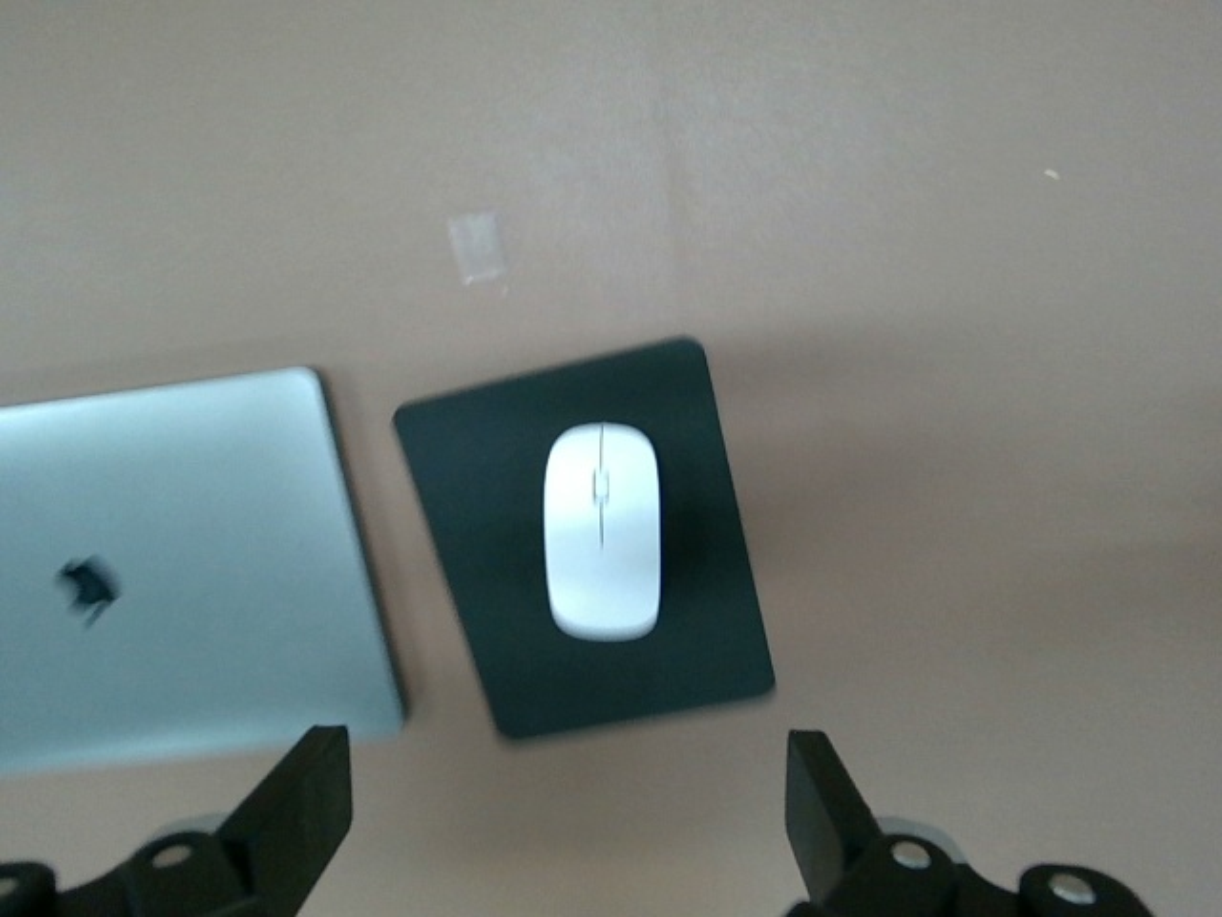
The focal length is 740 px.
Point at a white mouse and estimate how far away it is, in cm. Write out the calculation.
Position in the image: (600, 478)
Edges: (545, 532), (659, 532)
Size in pixels = 659 − 545 = 114 px
Real size ≈ 5.8 cm
Distance from the camera = focal length × real size / size in pixels = 740 × 5.8 / 114 = 37.6 cm
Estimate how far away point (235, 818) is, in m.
0.117
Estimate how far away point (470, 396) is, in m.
0.372
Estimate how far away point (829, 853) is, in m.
0.117
